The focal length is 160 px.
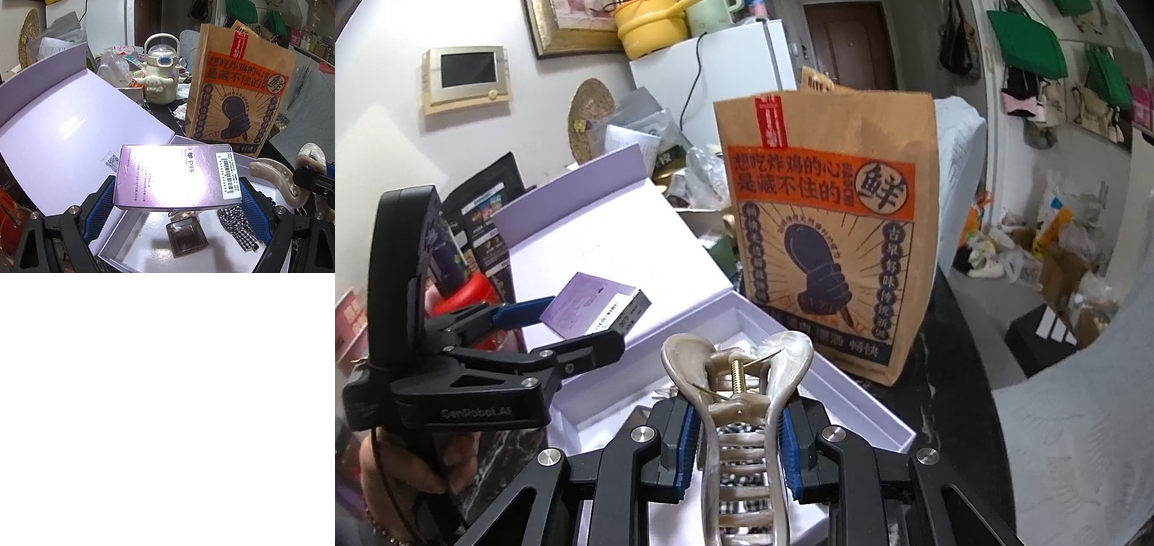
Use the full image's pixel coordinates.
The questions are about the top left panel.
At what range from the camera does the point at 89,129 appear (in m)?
0.197

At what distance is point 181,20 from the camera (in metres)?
2.166

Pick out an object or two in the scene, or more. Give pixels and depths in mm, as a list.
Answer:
- flat purple carton (176,178): 104 mm
- open lilac cardboard gift box (197,264): 155 mm

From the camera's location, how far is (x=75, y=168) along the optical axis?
0.162m

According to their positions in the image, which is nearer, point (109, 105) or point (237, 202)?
point (237, 202)

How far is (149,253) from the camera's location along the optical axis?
0.553 feet

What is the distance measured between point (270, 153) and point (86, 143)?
37.2cm

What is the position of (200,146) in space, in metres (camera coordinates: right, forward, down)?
(0.025, 0.118, 0.008)

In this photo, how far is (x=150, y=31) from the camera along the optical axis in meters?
3.030

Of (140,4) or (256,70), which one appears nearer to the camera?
(256,70)

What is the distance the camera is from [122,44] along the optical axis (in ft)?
2.405

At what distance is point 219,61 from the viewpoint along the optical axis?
7.02 inches

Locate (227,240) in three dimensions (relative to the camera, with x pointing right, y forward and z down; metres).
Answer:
(0.086, 0.178, 0.153)

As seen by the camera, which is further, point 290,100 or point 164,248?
point 290,100

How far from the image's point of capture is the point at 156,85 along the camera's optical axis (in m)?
0.371

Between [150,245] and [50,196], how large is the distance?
14.4cm

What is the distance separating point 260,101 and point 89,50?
0.491 metres

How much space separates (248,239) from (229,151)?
15.6 centimetres
